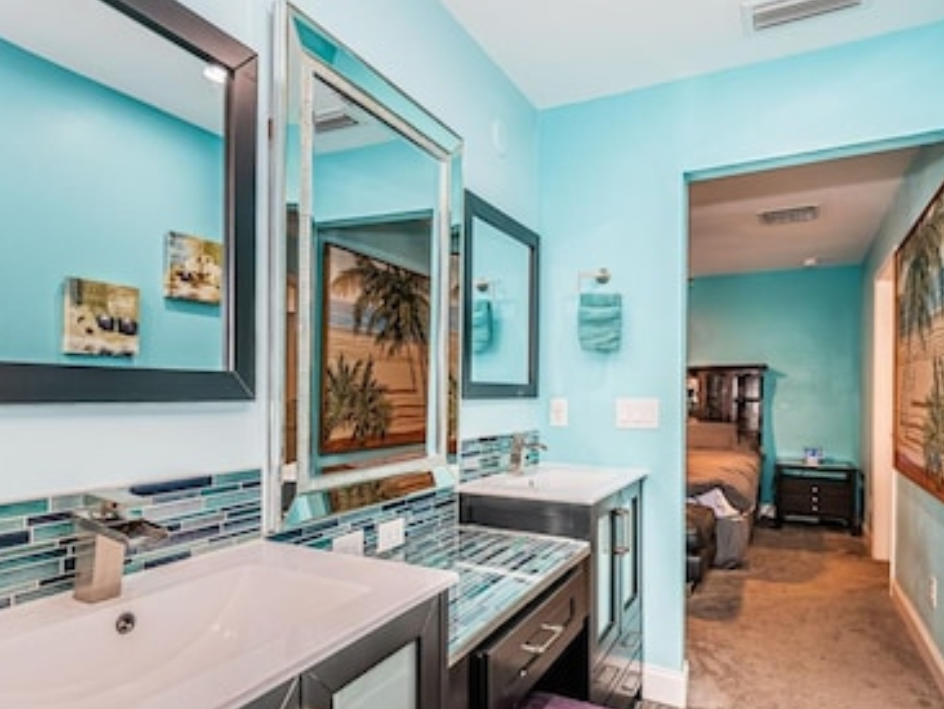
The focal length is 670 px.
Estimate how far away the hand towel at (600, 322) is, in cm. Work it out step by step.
Endpoints: (600, 290), (600, 353)
Actual size ≈ 26.9 cm
Size in the image = 353 − 290 = 63 px
Distance = focal length × actual size ÷ size in the image = 670 × 26.9 ÷ 63 = 286.1 cm
